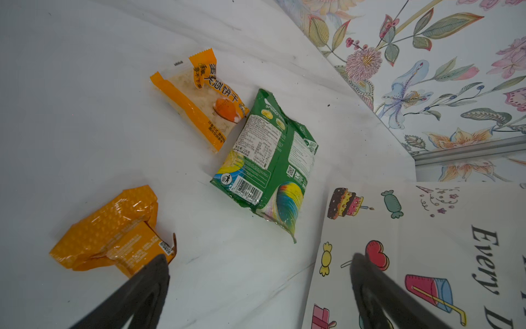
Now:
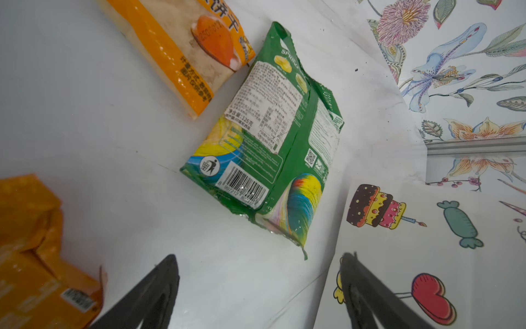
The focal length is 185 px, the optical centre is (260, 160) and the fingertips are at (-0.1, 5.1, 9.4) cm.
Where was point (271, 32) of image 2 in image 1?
[258, 95]
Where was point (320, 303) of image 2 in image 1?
[311, 281]
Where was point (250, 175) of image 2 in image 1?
[250, 183]
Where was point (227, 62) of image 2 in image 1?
[233, 119]
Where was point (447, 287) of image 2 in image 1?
[384, 246]
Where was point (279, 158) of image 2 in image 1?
[268, 172]
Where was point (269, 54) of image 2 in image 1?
[258, 109]
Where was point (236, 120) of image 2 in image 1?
[239, 151]
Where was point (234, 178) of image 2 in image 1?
[241, 185]
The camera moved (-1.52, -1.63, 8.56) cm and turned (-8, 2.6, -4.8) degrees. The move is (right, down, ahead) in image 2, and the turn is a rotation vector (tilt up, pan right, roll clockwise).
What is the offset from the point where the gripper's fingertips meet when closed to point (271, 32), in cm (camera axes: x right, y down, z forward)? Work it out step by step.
Same point in image 1: (258, 95)
Lens distortion: small
Without the rotation = (258, 95) rotated by (8, -2.6, 4.8) degrees = (256, 64)
Disparity in y = 64 - 32 = 32 px
Pixels from centre = 64 - 160 = -96 px
Depth = (focal length · move down - pixels from centre · move ahead) / disparity = (185 · (-1.63) - (-96) · 8.56) / 32 = (-301.55 - (-821.76)) / 32 = 520.21 / 32 = 16.3 cm
Right of the camera ≈ 1.0 cm
Down from the camera ≈ -10.6 cm
From the fingertips = (right, down, depth) - fingertips = (1.0, -10.6, 16.3) - (-0.1, 5.1, 9.4) = (1.1, -15.7, 6.9) cm
Would the fingertips close on that exact spot? no
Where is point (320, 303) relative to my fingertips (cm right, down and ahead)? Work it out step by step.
Same point in image 1: (311, 281)
Lens distortion: small
Without the rotation = (311, 281) rotated by (8, -2.6, 4.8) degrees = (290, 249)
Disparity in y = 249 - 303 = -54 px
Pixels from centre = 249 - 160 = 89 px
Depth = (focal length · move down - pixels from centre · move ahead) / disparity = (185 · (-1.63) - 89 · 8.56) / (-54) = (-301.55 - 761.84) / (-54) = -1063.39 / (-54) = 19.7 cm
Right of the camera ≈ 6.4 cm
Down from the camera ≈ 14.3 cm
From the fingertips = (right, down, depth) - fingertips = (6.4, 14.3, 19.7) - (-0.1, 5.1, 9.4) = (6.5, 9.2, 10.3) cm
Would the fingertips close on that exact spot? no
